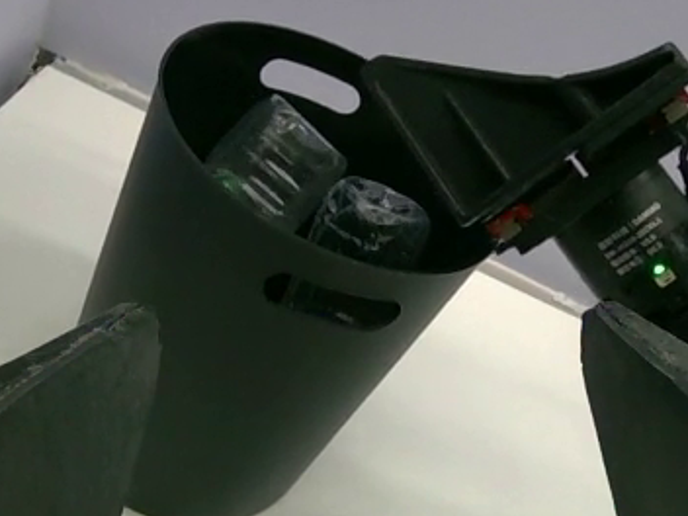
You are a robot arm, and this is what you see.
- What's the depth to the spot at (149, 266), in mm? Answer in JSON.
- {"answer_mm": 363}
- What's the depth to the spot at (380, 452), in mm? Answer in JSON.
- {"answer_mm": 583}
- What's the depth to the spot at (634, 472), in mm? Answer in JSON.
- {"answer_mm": 119}
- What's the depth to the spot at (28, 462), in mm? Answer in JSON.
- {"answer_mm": 102}
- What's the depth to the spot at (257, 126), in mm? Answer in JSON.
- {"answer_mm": 438}
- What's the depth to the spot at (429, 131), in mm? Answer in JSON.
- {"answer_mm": 295}
